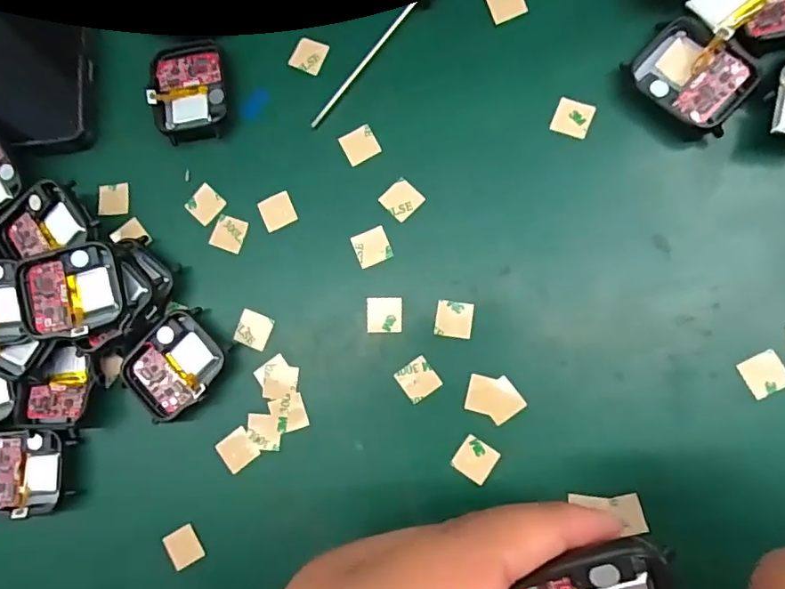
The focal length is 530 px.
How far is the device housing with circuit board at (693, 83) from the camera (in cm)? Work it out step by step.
Opposite edges: (652, 39), (741, 105)
Actual span ≈ 4.6 cm
Span in the image = √((741 − 652)² + (105 − 39)²) = 111 px
Depth = focal length × actual span / span in the image = 530 × 4.6 / 111 = 22.0 cm
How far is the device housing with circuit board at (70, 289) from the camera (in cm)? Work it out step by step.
Opposite edges: (22, 306), (121, 280)
Actual span ≈ 4.4 cm
Span in the image = √((121 − 22)² + (306 − 280)²) = 102 px
Depth = focal length × actual span / span in the image = 530 × 4.4 / 102 = 22.9 cm
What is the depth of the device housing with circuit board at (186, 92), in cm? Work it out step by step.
Opposite edges: (186, 43), (186, 140)
Actual span ≈ 4.6 cm
Span in the image = 140 − 43 = 97 px
Depth = focal length × actual span / span in the image = 530 × 4.6 / 97 = 25.1 cm
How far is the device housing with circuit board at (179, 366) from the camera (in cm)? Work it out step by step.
Opposite edges: (138, 398), (210, 334)
Actual span ≈ 4.3 cm
Span in the image = √((210 − 138)² + (398 − 334)²) = 96 px
Depth = focal length × actual span / span in the image = 530 × 4.3 / 96 = 23.7 cm
